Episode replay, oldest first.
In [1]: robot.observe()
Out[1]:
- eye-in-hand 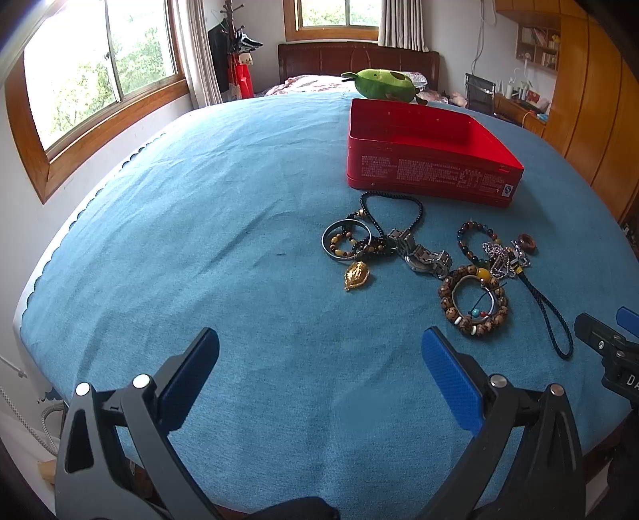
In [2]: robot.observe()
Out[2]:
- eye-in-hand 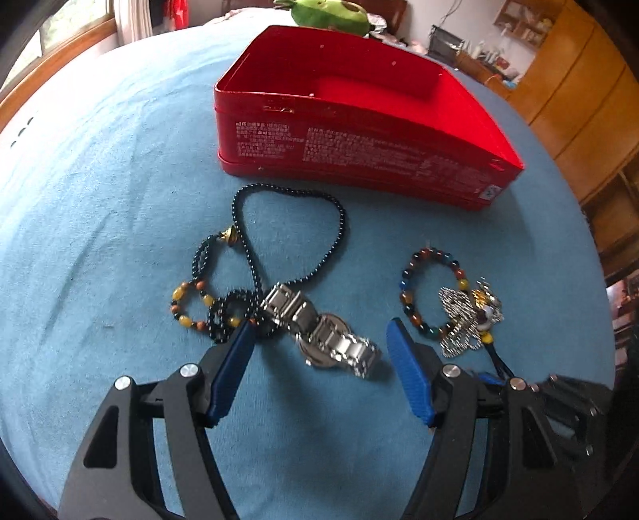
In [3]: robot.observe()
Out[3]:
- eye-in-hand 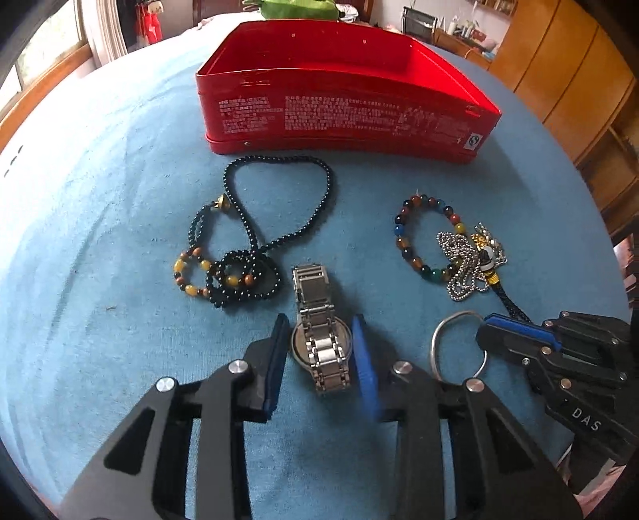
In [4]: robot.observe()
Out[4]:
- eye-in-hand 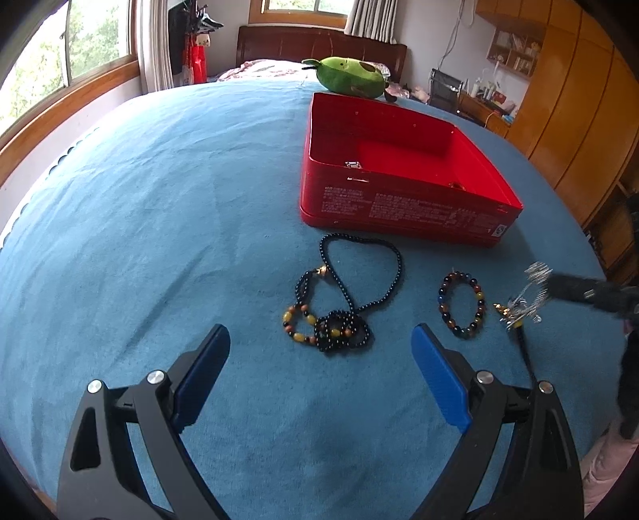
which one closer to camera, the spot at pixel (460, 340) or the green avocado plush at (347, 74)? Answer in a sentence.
The spot at pixel (460, 340) is closest.
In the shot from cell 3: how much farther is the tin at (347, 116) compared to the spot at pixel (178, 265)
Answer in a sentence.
That's about 25mm.
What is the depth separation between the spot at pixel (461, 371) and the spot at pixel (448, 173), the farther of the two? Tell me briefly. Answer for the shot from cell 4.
Estimated 273mm.
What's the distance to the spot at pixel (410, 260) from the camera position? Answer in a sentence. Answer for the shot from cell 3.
The spot at pixel (410, 260) sits about 145mm away.
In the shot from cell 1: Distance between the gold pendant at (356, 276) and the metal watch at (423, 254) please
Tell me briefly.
About 71mm apart.
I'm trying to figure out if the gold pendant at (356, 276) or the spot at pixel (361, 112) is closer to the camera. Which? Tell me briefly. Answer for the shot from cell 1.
Should be the gold pendant at (356, 276).
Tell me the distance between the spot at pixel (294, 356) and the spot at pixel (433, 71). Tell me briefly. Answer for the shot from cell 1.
Around 3109mm.
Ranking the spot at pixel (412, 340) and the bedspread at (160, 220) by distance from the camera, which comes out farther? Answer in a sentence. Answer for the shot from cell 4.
The bedspread at (160, 220) sits farther back.
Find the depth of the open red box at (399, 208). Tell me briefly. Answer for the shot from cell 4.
Somewhere near 211mm.
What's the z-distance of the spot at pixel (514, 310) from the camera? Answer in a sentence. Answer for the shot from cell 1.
The spot at pixel (514, 310) sits about 182mm away.
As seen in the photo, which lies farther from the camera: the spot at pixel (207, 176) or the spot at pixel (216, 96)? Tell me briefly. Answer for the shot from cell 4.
Farther: the spot at pixel (216, 96)
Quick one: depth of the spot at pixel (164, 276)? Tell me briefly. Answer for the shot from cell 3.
123mm or so.
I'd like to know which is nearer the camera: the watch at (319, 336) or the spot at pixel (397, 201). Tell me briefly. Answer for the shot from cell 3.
The watch at (319, 336), it seems.
